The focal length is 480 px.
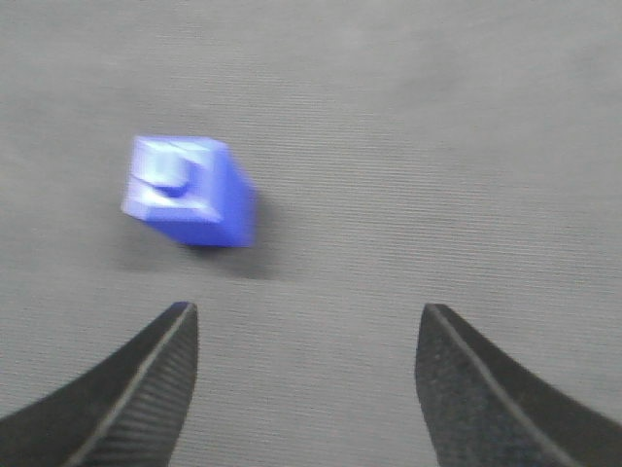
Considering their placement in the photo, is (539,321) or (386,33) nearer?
(539,321)

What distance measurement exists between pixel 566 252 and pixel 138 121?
303 mm

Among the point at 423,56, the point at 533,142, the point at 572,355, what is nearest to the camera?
the point at 572,355

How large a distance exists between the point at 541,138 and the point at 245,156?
19.9cm

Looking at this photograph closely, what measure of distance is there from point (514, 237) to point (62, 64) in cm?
35.4

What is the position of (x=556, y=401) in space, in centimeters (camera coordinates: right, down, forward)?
(4.0, 3.0, 8.0)

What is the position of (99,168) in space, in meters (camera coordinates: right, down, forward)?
(-0.152, -0.035, 0.347)

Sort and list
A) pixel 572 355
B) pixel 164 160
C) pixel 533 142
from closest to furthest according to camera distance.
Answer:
pixel 164 160
pixel 572 355
pixel 533 142

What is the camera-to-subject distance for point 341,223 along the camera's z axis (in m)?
0.32

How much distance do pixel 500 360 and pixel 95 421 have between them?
7.1 cm

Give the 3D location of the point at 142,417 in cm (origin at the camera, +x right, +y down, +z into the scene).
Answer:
(-2.9, 3.5, 8.4)

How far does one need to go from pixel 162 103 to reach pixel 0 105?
5.08 inches

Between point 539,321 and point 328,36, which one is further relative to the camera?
point 328,36

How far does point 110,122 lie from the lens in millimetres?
358

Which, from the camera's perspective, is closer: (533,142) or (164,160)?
(164,160)

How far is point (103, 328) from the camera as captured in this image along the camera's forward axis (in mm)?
314

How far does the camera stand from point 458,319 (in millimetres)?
111

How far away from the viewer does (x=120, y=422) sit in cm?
7.6

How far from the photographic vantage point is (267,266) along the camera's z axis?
31.4 cm

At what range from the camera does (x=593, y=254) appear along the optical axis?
0.29 meters

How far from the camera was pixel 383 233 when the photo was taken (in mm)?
313

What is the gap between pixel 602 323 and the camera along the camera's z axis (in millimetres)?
283

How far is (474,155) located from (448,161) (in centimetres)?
1.7
